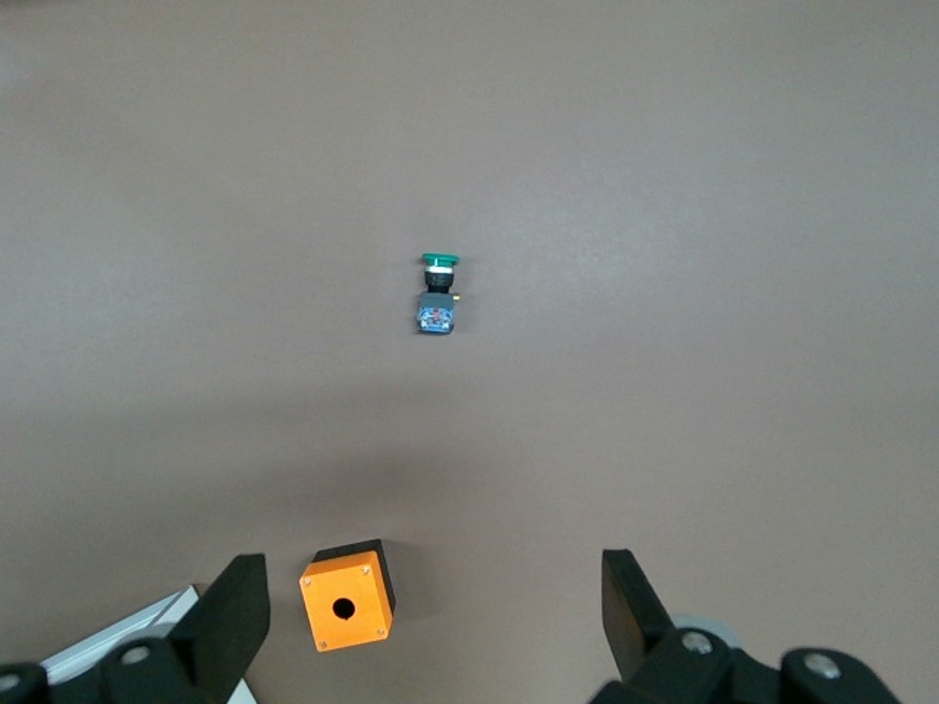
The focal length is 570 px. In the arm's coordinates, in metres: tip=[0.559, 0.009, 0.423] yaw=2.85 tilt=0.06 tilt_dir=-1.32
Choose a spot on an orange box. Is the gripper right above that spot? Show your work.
Orange box: at (346, 593)
Spot straight below the gripper: (471, 384)
Error right in the picture ≈ -0.122 m
Error up in the picture ≈ -0.196 m
Picture right, in the arm's axes = (cos(yaw), sin(yaw)) = (cos(2.85), sin(2.85)) = (-0.958, 0.287)
Picture up, in the arm's axes = (-sin(yaw), cos(yaw)) = (-0.287, -0.958)
Move = error right × picture right + error up × picture up = -0.122 × (-0.958, 0.287) + (-0.196) × (-0.287, -0.958) = (0.173, 0.153) m
New position = tip + move = (0.559, 0.009) + (0.173, 0.153) = (0.732, 0.162) m
Distance to move = √(0.173² + 0.153²) = 0.231 m
Lined up (within 0.02 m)? 0.231 ≥ 0.02, so no
